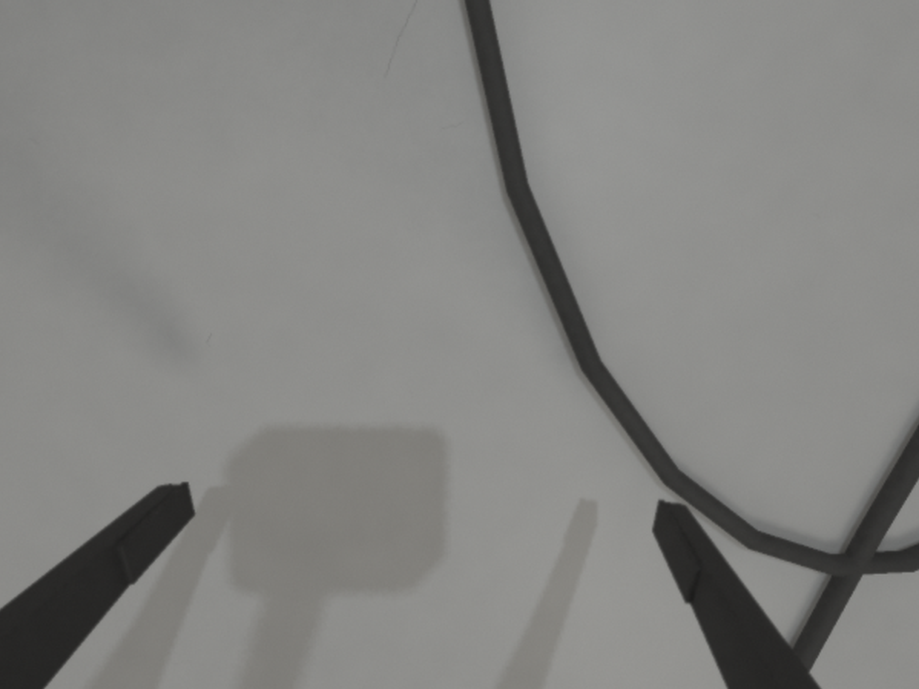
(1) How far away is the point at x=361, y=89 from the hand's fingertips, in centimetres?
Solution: approx. 9.3 cm
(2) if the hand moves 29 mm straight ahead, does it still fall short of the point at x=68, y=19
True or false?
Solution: true
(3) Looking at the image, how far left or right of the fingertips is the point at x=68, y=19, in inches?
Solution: left 3.1 in
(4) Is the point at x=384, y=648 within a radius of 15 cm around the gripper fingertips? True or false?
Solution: true
